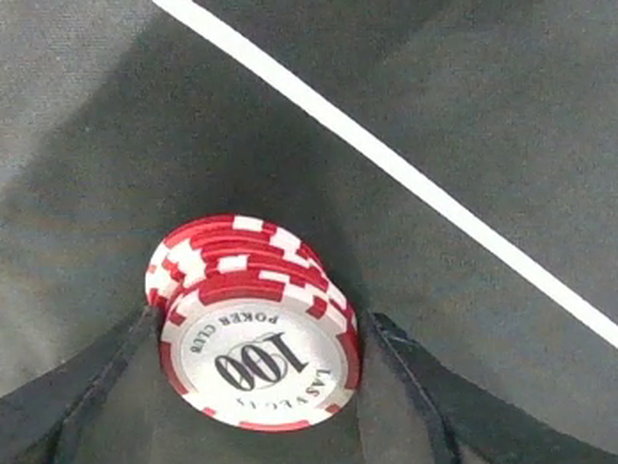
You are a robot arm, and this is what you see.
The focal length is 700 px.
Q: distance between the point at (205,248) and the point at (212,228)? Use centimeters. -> 0.5 cm.
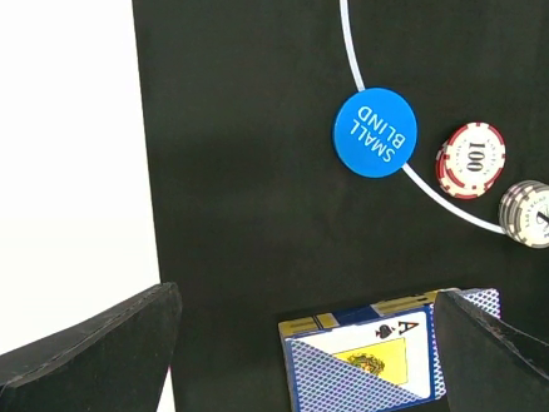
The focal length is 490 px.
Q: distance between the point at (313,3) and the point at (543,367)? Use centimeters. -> 23.4 cm.
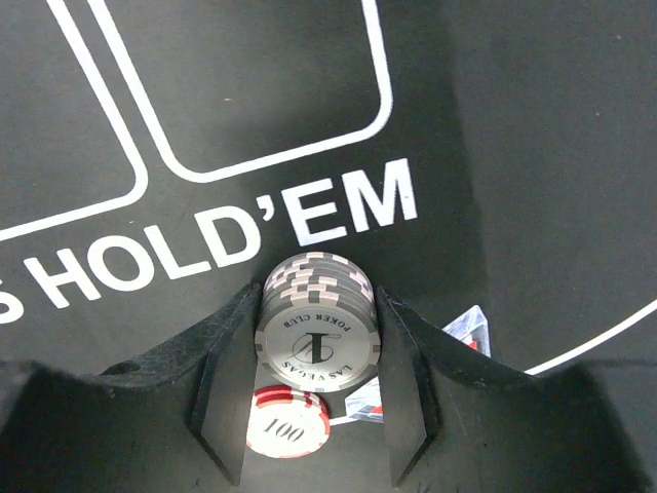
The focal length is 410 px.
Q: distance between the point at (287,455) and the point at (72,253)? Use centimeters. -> 12.7 cm.
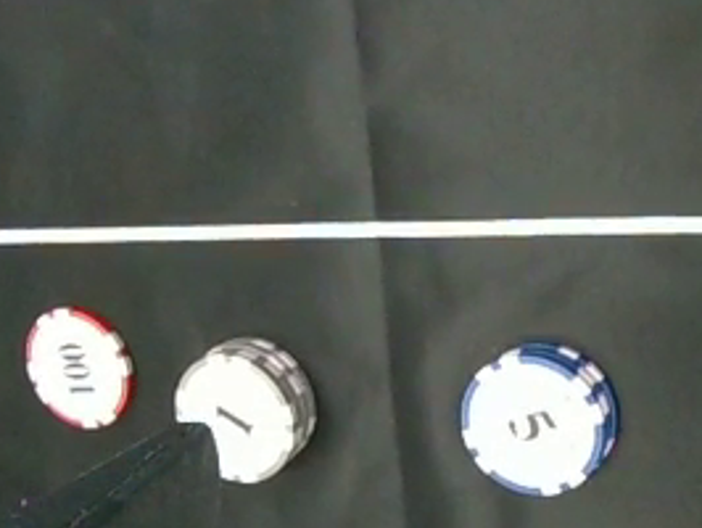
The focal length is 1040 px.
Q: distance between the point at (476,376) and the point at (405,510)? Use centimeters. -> 5.1 cm.
